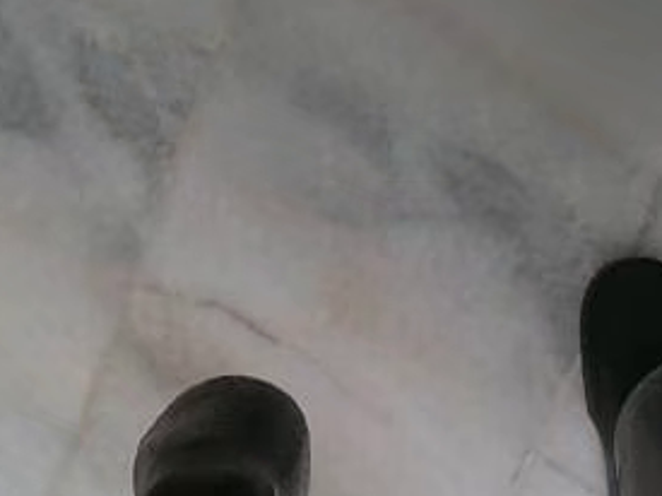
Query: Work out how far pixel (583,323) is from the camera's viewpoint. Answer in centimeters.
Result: 54.8 centimeters
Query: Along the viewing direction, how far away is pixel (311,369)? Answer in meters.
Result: 0.578 meters
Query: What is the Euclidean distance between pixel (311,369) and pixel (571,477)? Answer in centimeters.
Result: 16.7 centimeters
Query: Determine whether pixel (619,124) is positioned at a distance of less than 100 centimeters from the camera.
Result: yes
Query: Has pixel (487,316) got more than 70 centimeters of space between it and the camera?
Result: no
